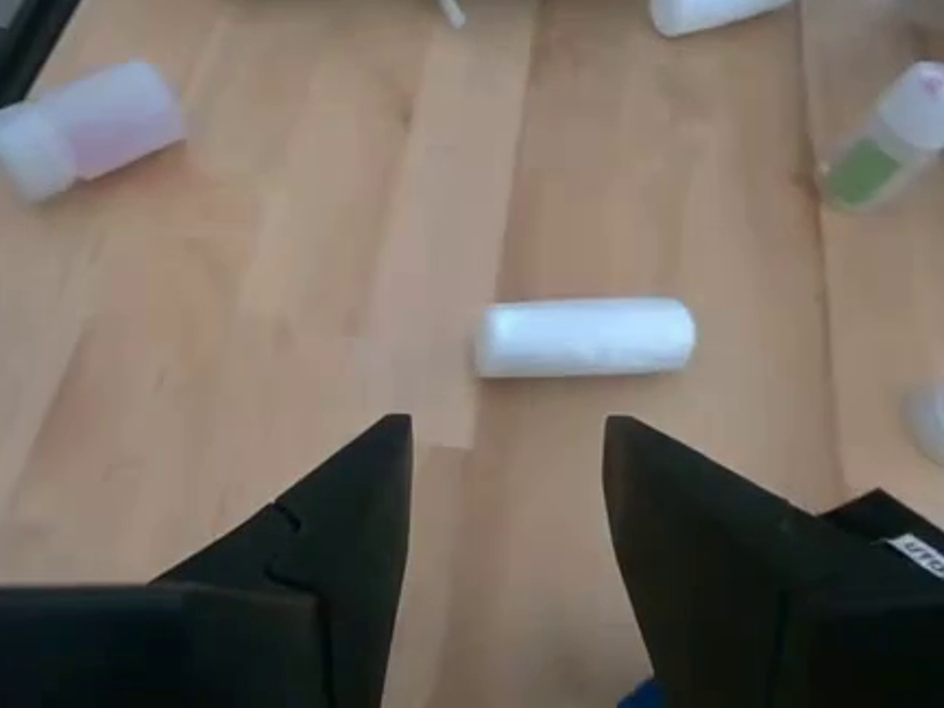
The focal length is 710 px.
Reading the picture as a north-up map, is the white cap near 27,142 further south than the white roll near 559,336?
no
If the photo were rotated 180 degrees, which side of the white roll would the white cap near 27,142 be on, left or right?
right
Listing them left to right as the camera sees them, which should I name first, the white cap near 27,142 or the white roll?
the white cap
